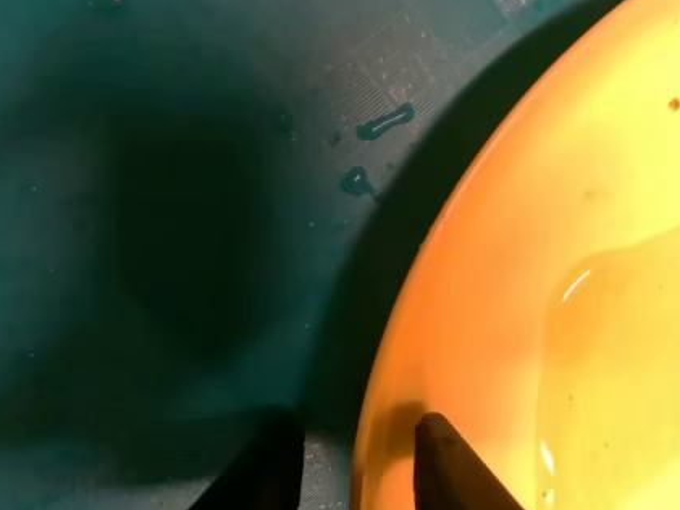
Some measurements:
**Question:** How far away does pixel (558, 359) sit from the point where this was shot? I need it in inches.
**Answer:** 3.8 in.

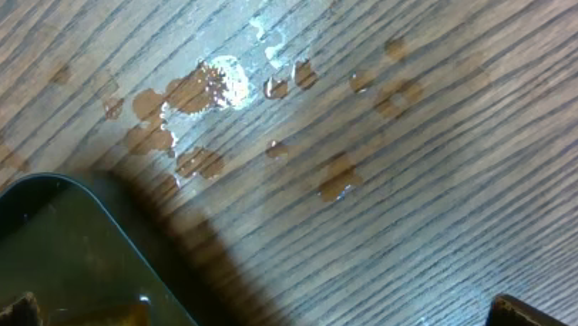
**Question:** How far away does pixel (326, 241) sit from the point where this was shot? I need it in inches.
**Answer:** 8.4 in.

